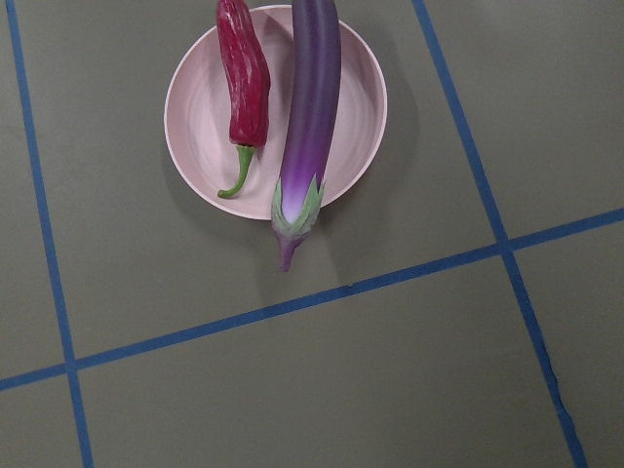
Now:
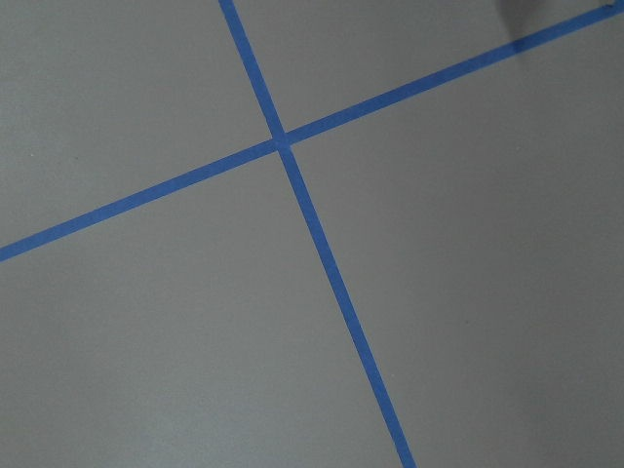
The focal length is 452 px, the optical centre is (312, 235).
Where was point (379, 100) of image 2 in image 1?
[151, 344]
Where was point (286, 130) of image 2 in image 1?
[76, 357]
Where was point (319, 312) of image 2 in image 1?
out of view
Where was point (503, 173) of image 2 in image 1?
[245, 422]
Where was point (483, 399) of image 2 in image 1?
out of view
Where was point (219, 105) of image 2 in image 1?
[31, 331]
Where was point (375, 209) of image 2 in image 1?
[135, 437]
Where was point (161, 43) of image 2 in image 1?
[0, 277]
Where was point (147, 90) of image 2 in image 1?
out of view
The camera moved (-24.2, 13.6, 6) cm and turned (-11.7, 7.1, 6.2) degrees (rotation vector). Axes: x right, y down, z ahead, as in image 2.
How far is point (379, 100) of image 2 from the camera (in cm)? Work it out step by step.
Match in image 1: (151, 344)
Lens distortion: small
Without the rotation = (151, 344) rotated by (11.7, -7.1, -6.2) degrees = (99, 273)
Shift in x = 99 - 379 = -280 px
Pixels from centre = 99 - 312 = -213 px
Depth = (focal length × move right - pixels from centre × move ahead) / shift = (452 × (-24.2) - (-213) × 6) / (-280) = (-10938.4 - (-1278)) / (-280) = -9660.4 / (-280) = 34.5 cm
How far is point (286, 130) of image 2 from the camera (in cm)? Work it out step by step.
Match in image 1: (76, 357)
Lens distortion: small
Without the rotation = (76, 357) rotated by (11.7, -7.1, -6.2) degrees = (22, 296)
Shift in x = 22 - 286 = -264 px
Pixels from centre = 22 - 312 = -290 px
Depth = (focal length × move right - pixels from centre × move ahead) / shift = (452 × (-24.2) - (-290) × 6) / (-264) = (-10938.4 - (-1740)) / (-264) = -9198.4 / (-264) = 34.8 cm
